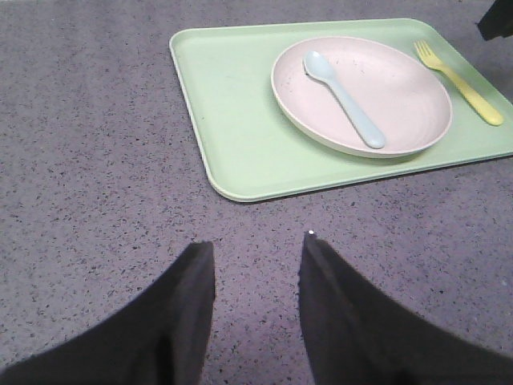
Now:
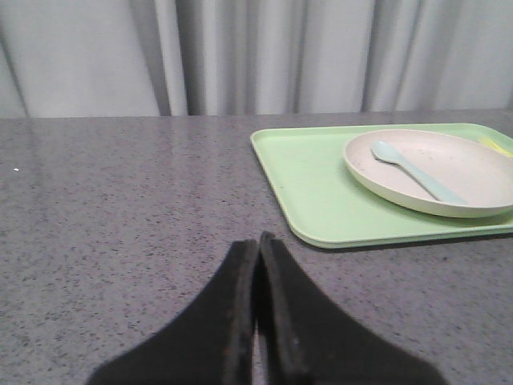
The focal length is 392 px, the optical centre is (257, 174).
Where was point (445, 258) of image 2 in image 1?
[353, 203]
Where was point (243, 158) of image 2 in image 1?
[160, 72]
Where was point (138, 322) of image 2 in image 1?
[48, 305]
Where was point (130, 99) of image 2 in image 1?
out of view
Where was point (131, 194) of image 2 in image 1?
[28, 132]
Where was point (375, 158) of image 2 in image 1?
[306, 73]
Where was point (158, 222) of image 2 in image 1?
[63, 173]
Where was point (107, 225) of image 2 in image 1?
[3, 180]
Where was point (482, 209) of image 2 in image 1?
[396, 153]
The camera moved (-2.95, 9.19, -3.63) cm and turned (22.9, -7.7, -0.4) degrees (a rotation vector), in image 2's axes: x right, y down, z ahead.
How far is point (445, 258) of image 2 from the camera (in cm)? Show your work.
Same point in image 1: (353, 203)
Lens distortion: small
Without the rotation = (353, 203) rotated by (-22.9, 7.7, 0.4) degrees = (427, 382)
Parallax in y = 382 − 258 = 124 px
Pixels from centre = 382 − 174 = 208 px
Depth = (focal length × move down − pixels from centre × move ahead) / parallax = (392 × 9.19 − 208 × (-3.63)) / 124 = (3602.48 − (-755.04)) / 124 = 4357.52 / 124 = 35.1 cm
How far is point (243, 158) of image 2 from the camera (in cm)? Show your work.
Same point in image 1: (160, 72)
Lens distortion: small
Without the rotation = (160, 72) rotated by (-22.9, 7.7, 0.4) degrees = (217, 232)
Parallax in y = 232 − 158 = 74 px
Pixels from centre = 232 − 174 = 58 px
Depth = (focal length × move down − pixels from centre × move ahead) / parallax = (392 × 9.19 − 58 × (-3.63)) / 74 = (3602.48 − (-210.54)) / 74 = 3813.02 / 74 = 51.5 cm
